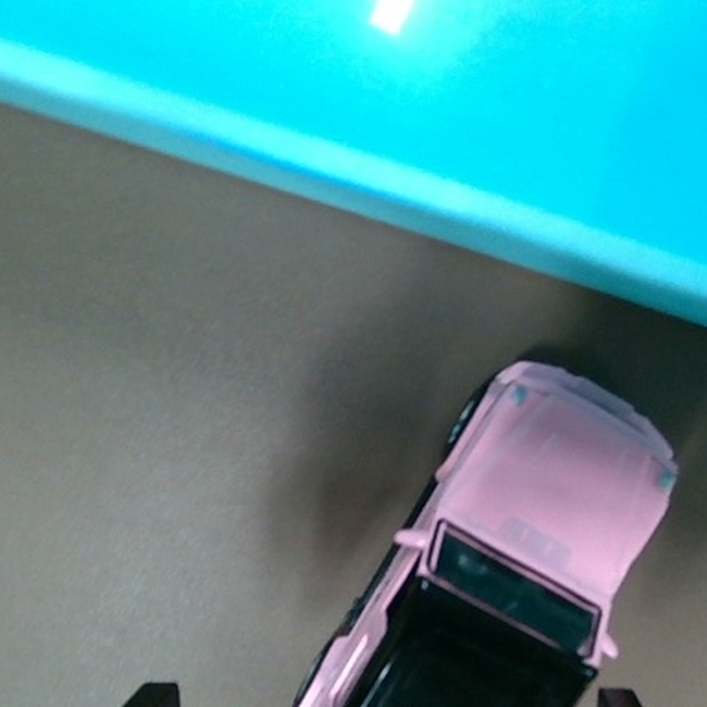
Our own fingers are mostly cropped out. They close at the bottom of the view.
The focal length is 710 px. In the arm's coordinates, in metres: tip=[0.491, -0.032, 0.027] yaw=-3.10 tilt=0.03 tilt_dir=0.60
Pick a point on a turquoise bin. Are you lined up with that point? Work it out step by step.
Turquoise bin: at (621, 109)
Spot straight below the gripper: (394, 702)
Gap right in the picture ≈ 0.058 m
Gap up in the picture ≈ 0.140 m
Picture right, in the arm's axes = (cos(yaw), sin(yaw)) = (cos(-3.10), sin(-3.10)) = (-0.999, -0.042)
Picture up, in the arm's axes = (-sin(yaw), cos(yaw)) = (0.042, -0.999)
Move = gap right · picture right + gap up · picture up = 0.058 · (-0.999, -0.042) + 0.140 · (0.042, -0.999) = (-0.052, -0.142) m
Target = tip + move = (0.491, -0.032) + (-0.052, -0.142) = (0.439, -0.174) m
Length of the move = √((-0.052)² + (-0.142)²) = 0.151 m
Lined up (within 0.02 m)? 0.151 ≥ 0.02, so no
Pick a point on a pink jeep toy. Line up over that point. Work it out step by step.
Pink jeep toy: at (474, 698)
Spot straight below the gripper: (394, 702)
Gap right in the picture ≈ 0.018 m
Gap up in the picture ≈ 0.014 m
Picture right, in the arm's axes = (cos(yaw), sin(yaw)) = (cos(-3.10), sin(-3.10)) = (-0.999, -0.042)
Picture up, in the arm's axes = (-sin(yaw), cos(yaw)) = (0.042, -0.999)
Move = gap right · picture right + gap up · picture up = 0.018 · (-0.999, -0.042) + 0.014 · (0.042, -0.999) = (-0.017, -0.015) m
Target = tip + move = (0.491, -0.032) + (-0.017, -0.015) = (0.474, -0.047) m
Length of the move = √((-0.017)² + (-0.015)²) = 0.023 m
Lined up before the move (within 0.02 m)? 0.023 ≥ 0.02, so no
